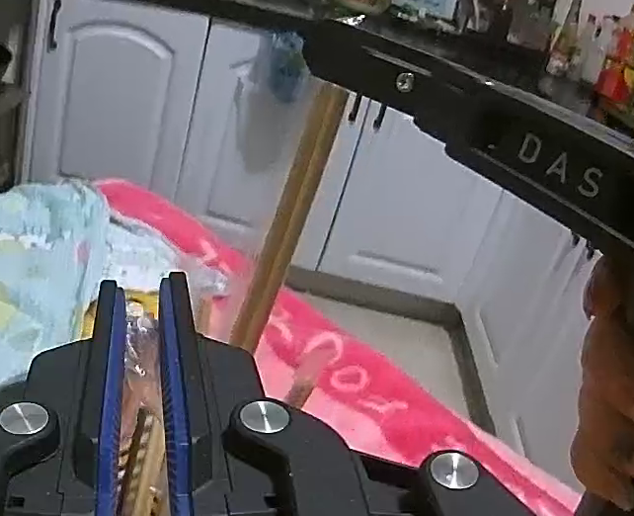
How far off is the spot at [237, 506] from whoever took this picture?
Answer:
About 7.4cm.
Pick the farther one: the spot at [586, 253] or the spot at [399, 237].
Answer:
The spot at [399, 237].
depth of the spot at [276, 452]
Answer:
About 7.9cm.
